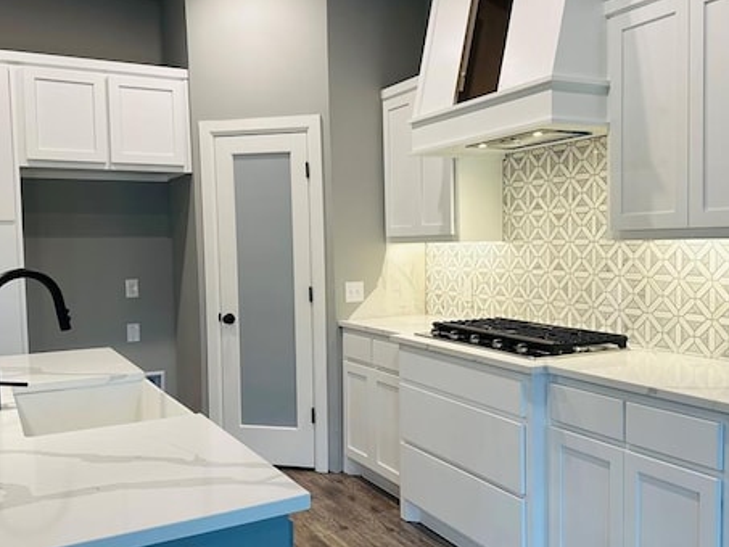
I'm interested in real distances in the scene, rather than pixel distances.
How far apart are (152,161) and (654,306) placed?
303cm

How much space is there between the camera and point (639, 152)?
2.61 metres

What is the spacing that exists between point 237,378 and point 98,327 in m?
1.09

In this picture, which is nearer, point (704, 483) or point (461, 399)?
point (704, 483)

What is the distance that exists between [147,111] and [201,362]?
1.56m

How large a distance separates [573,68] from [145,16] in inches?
133

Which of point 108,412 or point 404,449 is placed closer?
point 108,412

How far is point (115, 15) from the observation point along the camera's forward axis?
4967 millimetres

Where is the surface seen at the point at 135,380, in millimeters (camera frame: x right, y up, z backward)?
(-776, -365, -2525)

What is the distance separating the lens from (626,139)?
8.73 ft

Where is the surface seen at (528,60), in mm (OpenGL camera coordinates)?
(637, 825, -2824)

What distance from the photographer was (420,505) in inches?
134

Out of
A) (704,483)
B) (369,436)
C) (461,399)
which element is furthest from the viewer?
(369,436)

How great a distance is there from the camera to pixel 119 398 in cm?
253

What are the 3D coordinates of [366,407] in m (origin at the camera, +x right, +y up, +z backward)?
(0.01, -0.75, -4.08)

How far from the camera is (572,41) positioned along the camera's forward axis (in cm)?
270

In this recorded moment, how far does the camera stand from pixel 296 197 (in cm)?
439

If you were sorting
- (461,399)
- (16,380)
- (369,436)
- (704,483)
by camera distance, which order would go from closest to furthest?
(704,483)
(16,380)
(461,399)
(369,436)

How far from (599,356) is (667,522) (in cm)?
75

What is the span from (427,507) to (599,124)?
1845 millimetres

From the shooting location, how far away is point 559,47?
106 inches

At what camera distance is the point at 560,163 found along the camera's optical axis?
3386mm

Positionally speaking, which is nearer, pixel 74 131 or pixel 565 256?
pixel 565 256
